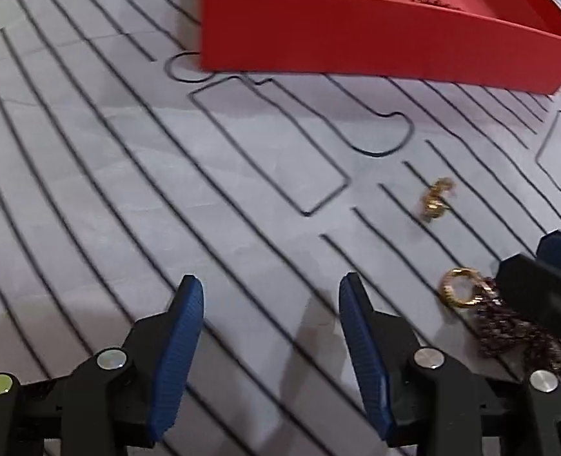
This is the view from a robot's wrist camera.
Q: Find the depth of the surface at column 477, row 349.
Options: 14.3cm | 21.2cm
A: 14.3cm
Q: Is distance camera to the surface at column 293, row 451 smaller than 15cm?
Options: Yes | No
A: Yes
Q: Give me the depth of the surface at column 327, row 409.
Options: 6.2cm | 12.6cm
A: 12.6cm
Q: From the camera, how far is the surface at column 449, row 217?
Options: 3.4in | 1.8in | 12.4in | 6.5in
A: 6.5in
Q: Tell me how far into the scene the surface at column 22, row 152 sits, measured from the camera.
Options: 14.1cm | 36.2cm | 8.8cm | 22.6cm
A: 14.1cm
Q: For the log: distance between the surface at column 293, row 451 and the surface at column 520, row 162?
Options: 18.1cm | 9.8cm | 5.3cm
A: 18.1cm
